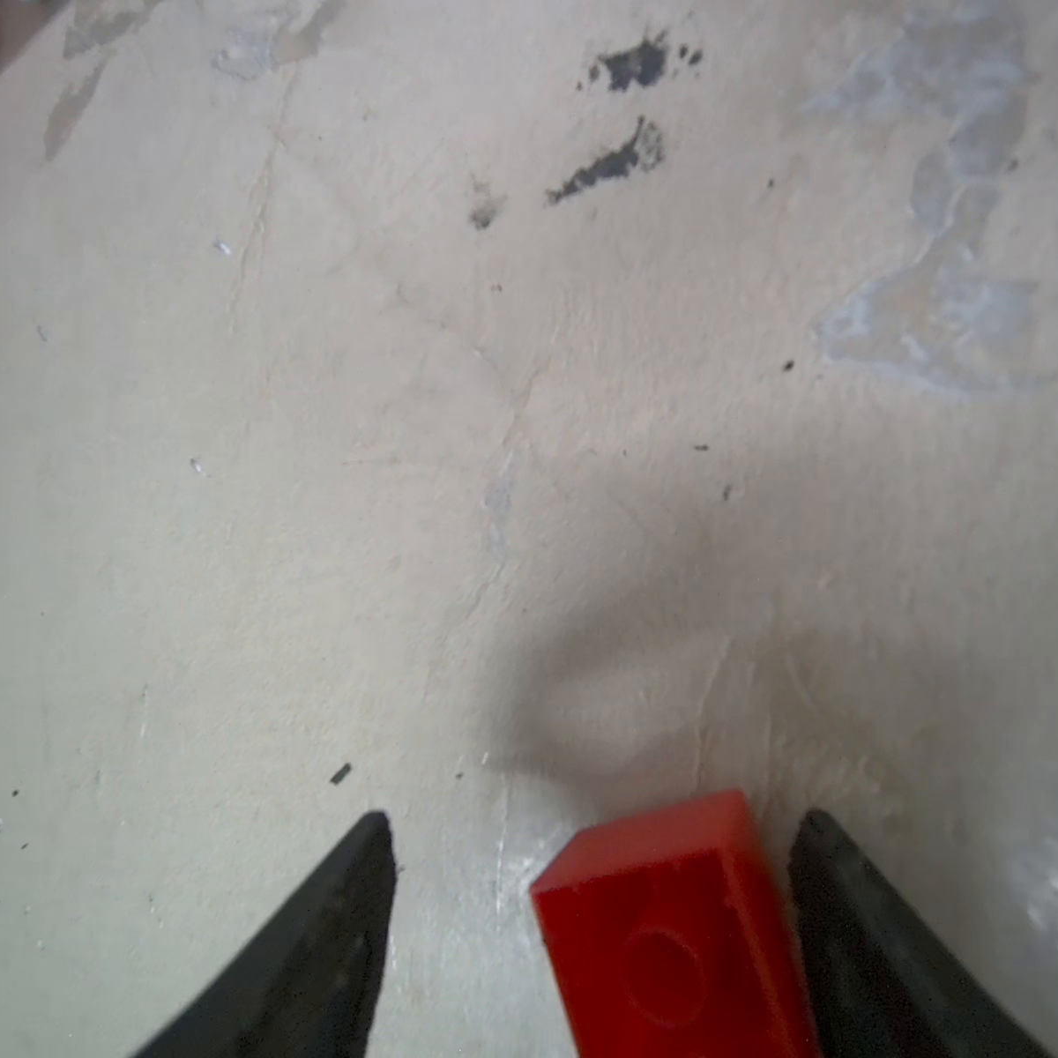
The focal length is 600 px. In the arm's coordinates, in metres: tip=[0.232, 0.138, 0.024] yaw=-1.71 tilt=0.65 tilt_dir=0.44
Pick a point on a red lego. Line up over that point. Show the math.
Red lego: at (653, 897)
Going straight down, the gripper lands at: (587, 862)
Gap right in the image ≈ 0.012 m
Gap up in the image ≈ -0.001 m
Image right, in the arm's axes = (cos(yaw), sin(yaw)) = (cos(-1.71), sin(-1.71)) = (-0.139, -0.990)
Image up, in the arm's axes = (-sin(yaw), cos(yaw)) = (0.990, -0.139)
Move = gap right · image right + gap up · image up = 0.012 · (-0.139, -0.990) + (-0.001) · (0.990, -0.139) = (-0.003, -0.012) m
New position = tip + move = (0.232, 0.138) + (-0.003, -0.012) = (0.229, 0.126) m
Length of the move = √((-0.003)² + (-0.012)²) = 0.012 m
Already lined up (within 0.02 m)? 0.012 < 0.02, so yes
